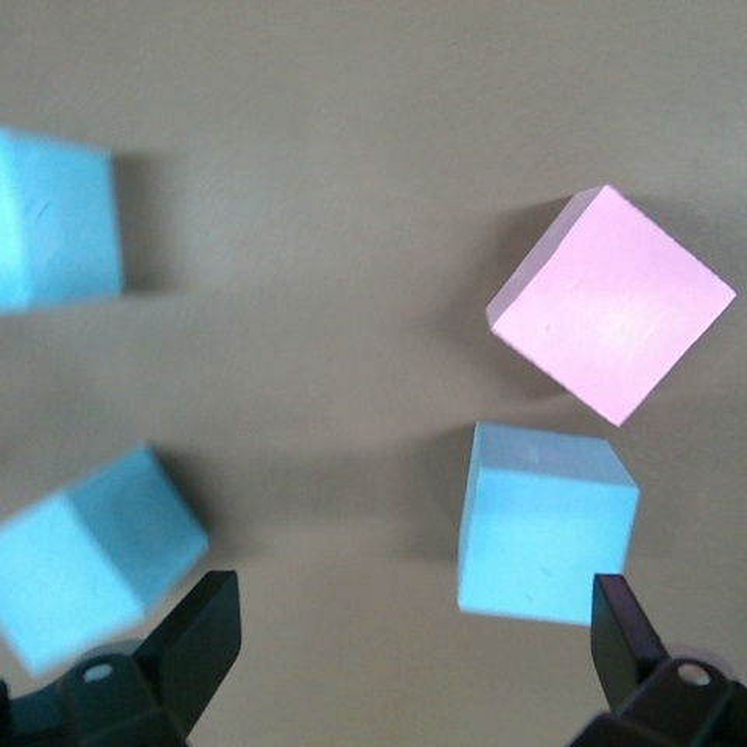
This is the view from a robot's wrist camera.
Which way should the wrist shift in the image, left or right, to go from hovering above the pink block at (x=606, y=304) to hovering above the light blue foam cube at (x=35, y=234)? left
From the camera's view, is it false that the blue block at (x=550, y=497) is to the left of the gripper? yes
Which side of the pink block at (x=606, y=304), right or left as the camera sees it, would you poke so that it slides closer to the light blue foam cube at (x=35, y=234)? right
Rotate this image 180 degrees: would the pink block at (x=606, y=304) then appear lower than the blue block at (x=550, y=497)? yes
